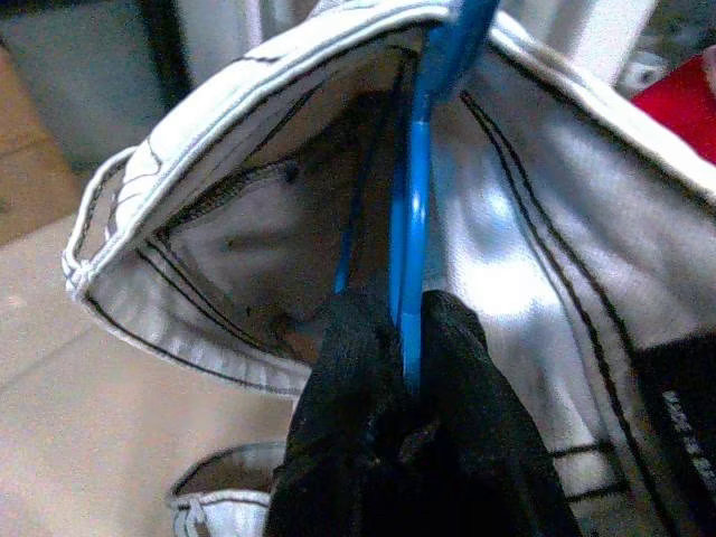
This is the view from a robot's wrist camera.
Q1. Along the viewing direction, how far away is the spot at (609,134) in cm?
A1. 7.8

Q2. I'm trying to figure out how much farther back the spot at (490,156) is than the spot at (457,320). Any idea in cm?
A2. 2.4

Q3. Could you estimate how far the spot at (581,290) is from the camera in cm?
A3. 10.2

Q4. How far into the scene is the spot at (401,426), counting from the camera in cm?
A4. 6.5

Q5. Give the depth of the spot at (620,368) relative to the camera. (in cm)
A5. 9.8

Q6. What depth would a depth sensor at the camera report for the spot at (407,435) in cm?
A6. 6.6

